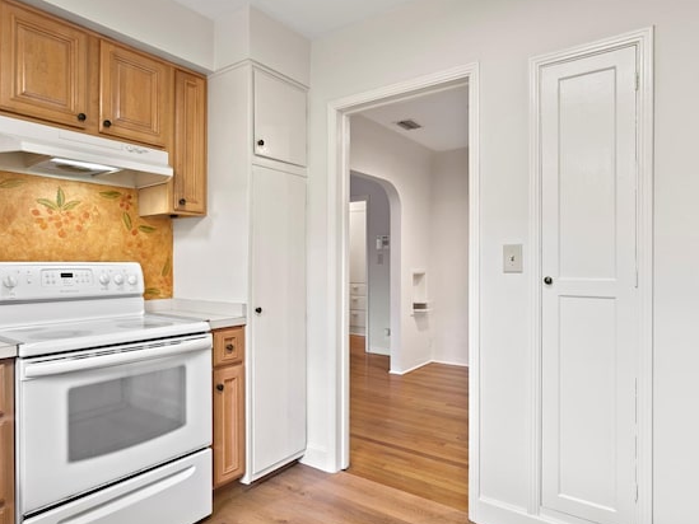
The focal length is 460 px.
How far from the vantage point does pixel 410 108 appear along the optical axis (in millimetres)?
3833

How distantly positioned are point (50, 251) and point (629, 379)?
255cm

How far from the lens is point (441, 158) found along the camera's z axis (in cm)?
538

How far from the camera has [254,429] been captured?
7.67 ft

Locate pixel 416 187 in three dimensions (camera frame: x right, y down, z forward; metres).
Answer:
(0.75, -0.83, 5.12)

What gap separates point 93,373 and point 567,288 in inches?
72.7

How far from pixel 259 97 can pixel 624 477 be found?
7.72 ft

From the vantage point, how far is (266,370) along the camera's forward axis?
95.1 inches

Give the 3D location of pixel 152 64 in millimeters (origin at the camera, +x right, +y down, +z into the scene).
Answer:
(-979, -982, 2259)

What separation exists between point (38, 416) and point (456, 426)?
2626mm

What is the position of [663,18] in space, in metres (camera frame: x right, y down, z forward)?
(1.15, -0.89, 1.69)

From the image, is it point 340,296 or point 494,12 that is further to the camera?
point 340,296

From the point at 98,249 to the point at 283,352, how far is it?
109cm

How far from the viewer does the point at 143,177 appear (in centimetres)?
238

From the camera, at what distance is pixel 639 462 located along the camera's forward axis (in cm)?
173

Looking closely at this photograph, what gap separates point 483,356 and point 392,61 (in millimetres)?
1546

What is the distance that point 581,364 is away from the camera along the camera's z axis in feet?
6.05

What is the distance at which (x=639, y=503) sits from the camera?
173 centimetres

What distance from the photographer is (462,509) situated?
2187 millimetres

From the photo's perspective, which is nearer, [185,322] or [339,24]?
[185,322]

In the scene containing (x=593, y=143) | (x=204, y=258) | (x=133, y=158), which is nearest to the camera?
(x=593, y=143)

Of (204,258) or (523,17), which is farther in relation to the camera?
(204,258)

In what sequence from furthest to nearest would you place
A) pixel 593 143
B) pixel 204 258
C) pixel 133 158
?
pixel 204 258 → pixel 133 158 → pixel 593 143
